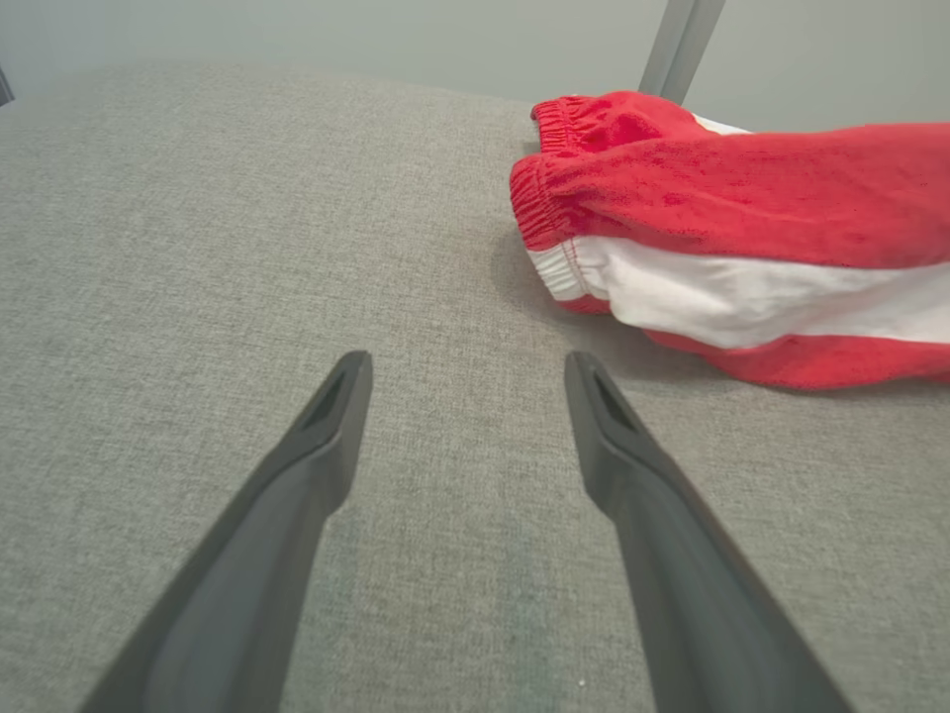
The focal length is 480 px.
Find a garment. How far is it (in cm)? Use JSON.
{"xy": [851, 255], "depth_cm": 15.2}
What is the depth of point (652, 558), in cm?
6.7
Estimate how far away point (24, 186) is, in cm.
22.8
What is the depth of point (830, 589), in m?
0.140
